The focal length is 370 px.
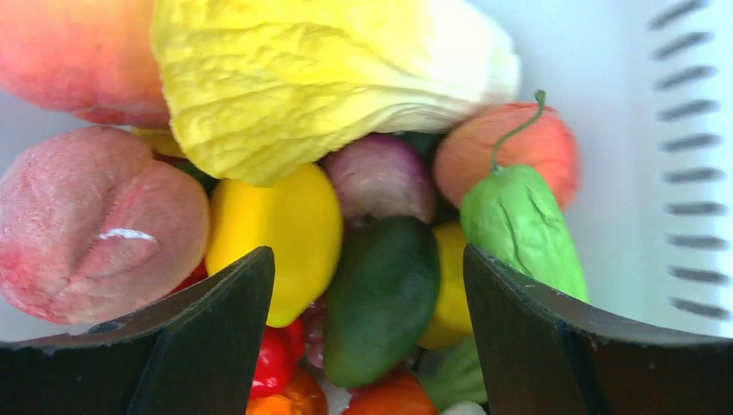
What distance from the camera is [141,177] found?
0.409 feet

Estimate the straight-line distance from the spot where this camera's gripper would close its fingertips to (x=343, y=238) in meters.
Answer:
0.046

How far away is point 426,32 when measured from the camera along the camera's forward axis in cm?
15.0

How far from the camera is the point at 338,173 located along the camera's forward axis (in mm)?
197

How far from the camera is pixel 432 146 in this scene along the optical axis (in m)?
0.207

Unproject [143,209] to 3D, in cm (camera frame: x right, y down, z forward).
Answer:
(-7.4, 0.0, 12.0)

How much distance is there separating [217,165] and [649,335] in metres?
0.121

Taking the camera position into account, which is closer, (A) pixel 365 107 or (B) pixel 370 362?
(A) pixel 365 107

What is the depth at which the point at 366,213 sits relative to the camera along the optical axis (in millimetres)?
198

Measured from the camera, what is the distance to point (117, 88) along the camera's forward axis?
4.96 inches

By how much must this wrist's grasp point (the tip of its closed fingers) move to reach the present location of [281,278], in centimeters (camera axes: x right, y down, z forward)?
(-3.7, 1.1, 0.8)

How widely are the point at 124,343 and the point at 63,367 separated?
13mm

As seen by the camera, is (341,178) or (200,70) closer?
(200,70)

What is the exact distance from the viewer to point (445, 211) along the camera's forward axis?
20.7cm

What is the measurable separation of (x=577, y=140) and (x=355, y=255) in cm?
12.3

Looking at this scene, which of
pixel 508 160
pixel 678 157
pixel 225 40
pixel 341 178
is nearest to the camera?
pixel 225 40

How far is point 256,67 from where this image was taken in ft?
0.363

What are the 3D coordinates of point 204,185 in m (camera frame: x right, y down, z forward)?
(-0.070, -0.010, 0.156)

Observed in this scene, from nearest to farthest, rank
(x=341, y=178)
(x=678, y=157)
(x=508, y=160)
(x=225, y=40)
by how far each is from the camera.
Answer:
(x=225, y=40) < (x=678, y=157) < (x=508, y=160) < (x=341, y=178)

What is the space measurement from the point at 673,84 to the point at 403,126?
10.6cm

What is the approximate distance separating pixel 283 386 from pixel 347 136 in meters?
0.139

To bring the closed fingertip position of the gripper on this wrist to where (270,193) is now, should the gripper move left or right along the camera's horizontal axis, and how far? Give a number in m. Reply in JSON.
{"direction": "left", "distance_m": 0.041}

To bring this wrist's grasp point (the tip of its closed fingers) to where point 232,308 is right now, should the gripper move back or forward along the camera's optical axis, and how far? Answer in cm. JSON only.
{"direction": "back", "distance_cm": 4.4}

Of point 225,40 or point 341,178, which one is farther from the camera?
point 341,178

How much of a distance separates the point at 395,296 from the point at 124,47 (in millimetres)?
141

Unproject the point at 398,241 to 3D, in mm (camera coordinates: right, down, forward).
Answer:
(12, 16, 182)

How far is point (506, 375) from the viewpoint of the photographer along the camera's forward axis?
0.102m
